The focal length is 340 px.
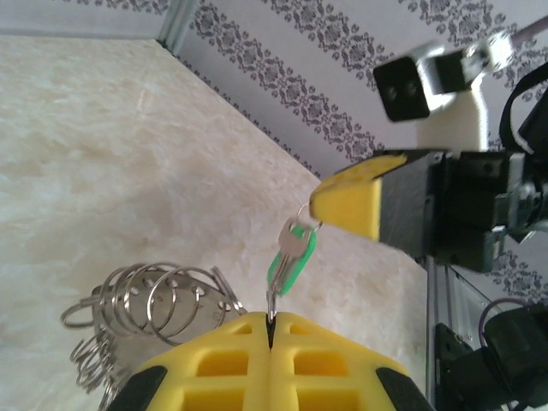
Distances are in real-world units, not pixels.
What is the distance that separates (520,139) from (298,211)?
323 millimetres

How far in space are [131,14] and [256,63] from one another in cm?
25.3

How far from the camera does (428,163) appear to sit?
18.9 centimetres

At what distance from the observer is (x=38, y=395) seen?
0.698 feet

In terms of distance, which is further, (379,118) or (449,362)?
(379,118)

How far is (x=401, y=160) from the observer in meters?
0.197

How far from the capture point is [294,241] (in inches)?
7.70

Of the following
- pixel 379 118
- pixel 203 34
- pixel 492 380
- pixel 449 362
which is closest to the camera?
pixel 492 380

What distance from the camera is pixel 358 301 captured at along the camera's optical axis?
1.494 ft

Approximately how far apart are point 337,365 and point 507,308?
31.00 inches

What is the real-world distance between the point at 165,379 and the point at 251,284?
31.9cm

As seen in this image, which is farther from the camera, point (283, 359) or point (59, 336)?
point (59, 336)

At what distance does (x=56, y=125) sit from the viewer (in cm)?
37.8

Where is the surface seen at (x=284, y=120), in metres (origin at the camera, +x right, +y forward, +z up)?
(0.035, 0.723, 0.189)

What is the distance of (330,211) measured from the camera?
191mm

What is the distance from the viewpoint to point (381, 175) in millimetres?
183

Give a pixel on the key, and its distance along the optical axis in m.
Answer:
(291, 258), 0.192 m

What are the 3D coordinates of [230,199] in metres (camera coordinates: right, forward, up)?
(-0.051, 0.458, 0.011)
